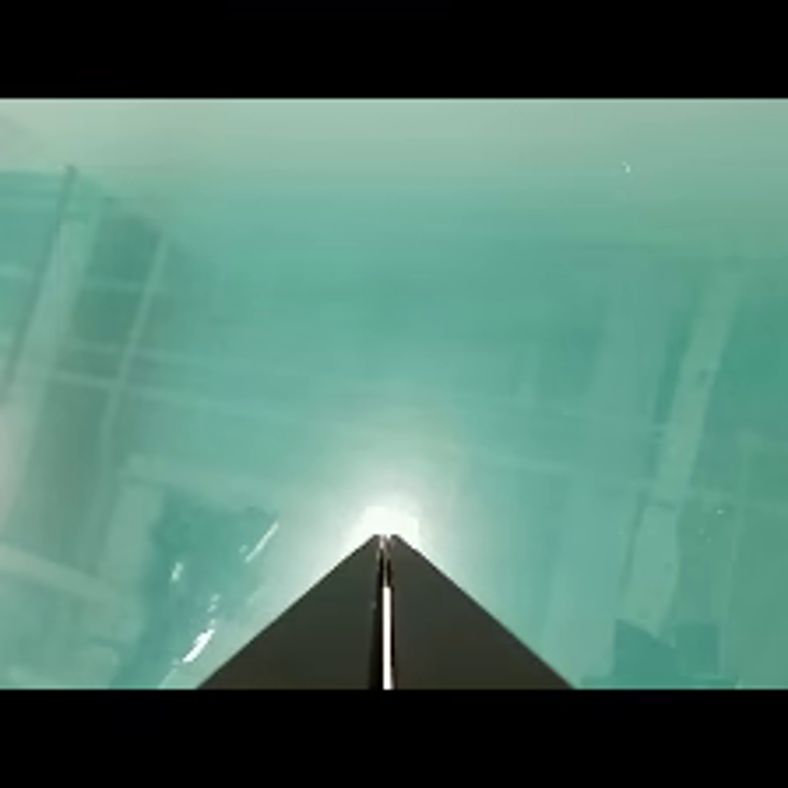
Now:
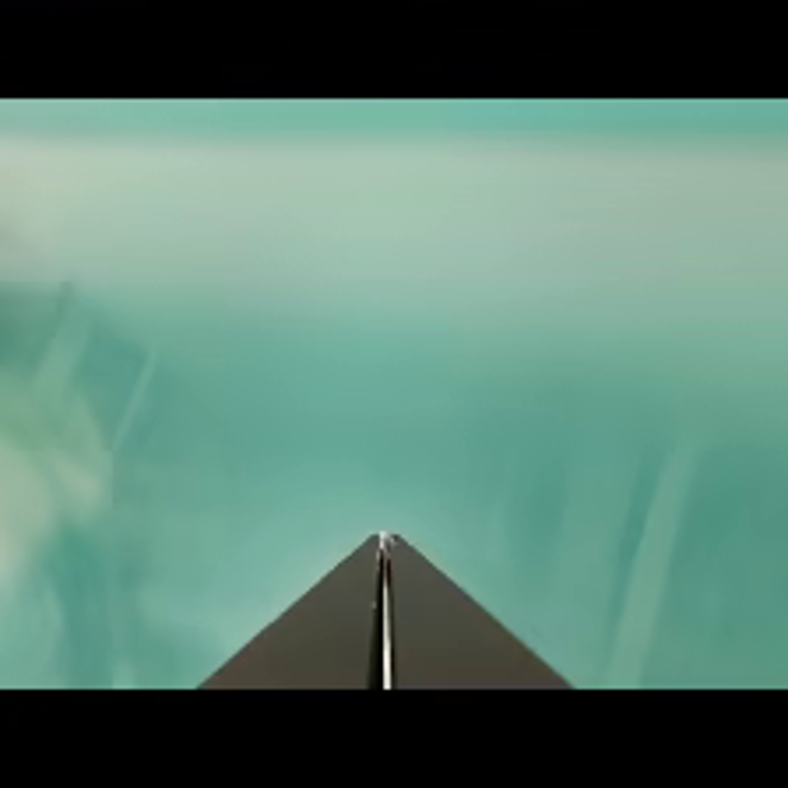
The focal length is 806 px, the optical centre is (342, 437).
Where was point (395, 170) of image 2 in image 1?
out of view
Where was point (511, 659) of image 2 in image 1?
on the gripper
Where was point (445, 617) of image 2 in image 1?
on the gripper
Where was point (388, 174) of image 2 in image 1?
out of view
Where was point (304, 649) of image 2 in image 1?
on the gripper
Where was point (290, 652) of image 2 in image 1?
on the gripper
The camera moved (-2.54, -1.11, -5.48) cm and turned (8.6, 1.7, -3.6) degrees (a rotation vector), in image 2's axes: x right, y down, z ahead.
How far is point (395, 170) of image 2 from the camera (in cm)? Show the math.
Same point in image 1: out of view, so can't triangulate
Depth ≈ 52.5 cm
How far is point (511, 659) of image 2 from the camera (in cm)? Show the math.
Same point in image 1: it moves with the camera, so can't triangulate
Depth ≈ 11.6 cm
